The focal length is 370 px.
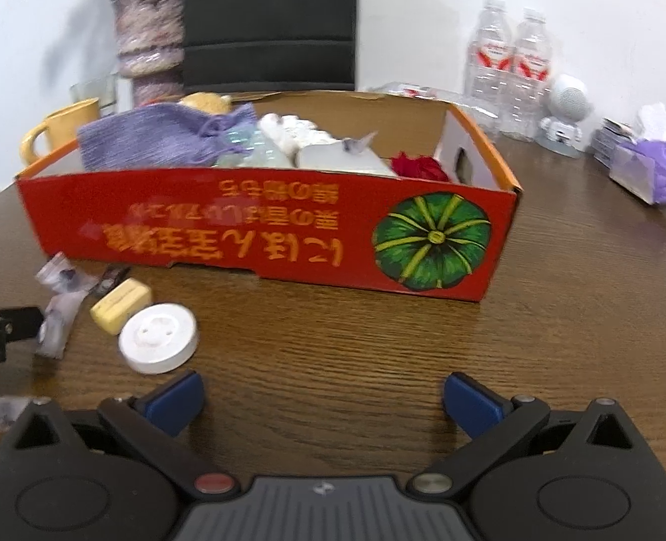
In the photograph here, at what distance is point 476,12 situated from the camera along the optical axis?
1.489ft

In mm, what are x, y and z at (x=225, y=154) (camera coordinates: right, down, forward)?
(-70, -76, 228)

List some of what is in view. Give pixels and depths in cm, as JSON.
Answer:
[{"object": "purple pouch", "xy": [164, 139], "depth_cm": 21.7}, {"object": "red flower", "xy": [419, 167], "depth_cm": 26.2}]

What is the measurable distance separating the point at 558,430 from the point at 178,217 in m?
0.196

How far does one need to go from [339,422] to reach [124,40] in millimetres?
606

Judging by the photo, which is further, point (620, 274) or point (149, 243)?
point (620, 274)

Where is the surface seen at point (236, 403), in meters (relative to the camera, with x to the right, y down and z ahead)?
(-0.041, 0.056, 0.146)

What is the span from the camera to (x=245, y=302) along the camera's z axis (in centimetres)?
19.7

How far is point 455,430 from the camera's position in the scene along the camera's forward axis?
0.453ft

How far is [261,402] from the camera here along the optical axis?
0.148 m

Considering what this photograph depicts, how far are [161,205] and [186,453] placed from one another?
0.158 metres

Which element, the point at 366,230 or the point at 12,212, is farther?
the point at 12,212

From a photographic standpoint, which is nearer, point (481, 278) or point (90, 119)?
point (481, 278)

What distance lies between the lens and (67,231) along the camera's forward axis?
210 millimetres

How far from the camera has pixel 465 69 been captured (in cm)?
51.6

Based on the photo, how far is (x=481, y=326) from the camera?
0.187m

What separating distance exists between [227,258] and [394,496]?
6.87 inches

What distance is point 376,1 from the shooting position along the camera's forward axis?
1.549 feet
